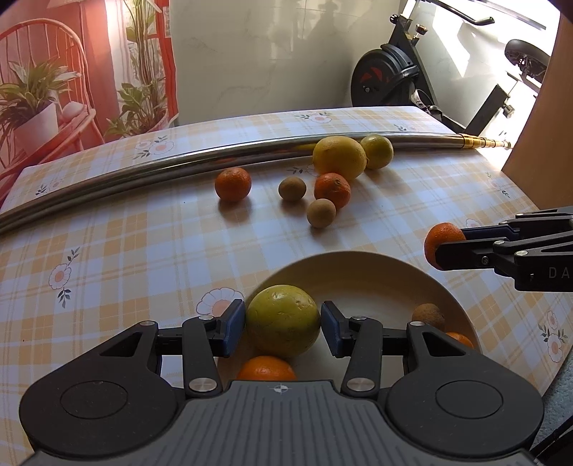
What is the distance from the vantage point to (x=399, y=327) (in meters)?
0.192

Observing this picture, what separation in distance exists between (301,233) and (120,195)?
218 mm

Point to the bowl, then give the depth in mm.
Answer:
(362,267), 208 mm

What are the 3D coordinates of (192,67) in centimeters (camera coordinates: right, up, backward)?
(-42.4, 84.0, -103.6)

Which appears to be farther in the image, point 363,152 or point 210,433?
point 363,152

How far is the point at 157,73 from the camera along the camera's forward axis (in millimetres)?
801

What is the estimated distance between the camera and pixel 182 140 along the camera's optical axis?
0.362 m

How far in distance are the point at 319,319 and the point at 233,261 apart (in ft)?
0.353

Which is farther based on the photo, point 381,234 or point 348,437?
point 381,234

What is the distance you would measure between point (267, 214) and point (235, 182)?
0.046 m

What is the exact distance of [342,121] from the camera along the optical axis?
16.88 inches

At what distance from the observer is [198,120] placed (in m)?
1.262

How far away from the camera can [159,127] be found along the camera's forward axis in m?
0.926

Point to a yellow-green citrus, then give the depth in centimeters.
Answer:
(283, 320), 13.8 centimeters

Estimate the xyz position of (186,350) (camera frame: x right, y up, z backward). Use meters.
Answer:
(-0.030, -0.034, -0.076)

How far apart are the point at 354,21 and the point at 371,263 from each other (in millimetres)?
1564

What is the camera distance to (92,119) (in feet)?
1.888

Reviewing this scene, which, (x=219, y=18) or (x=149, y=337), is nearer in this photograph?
(x=149, y=337)

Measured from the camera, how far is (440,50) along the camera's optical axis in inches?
35.27
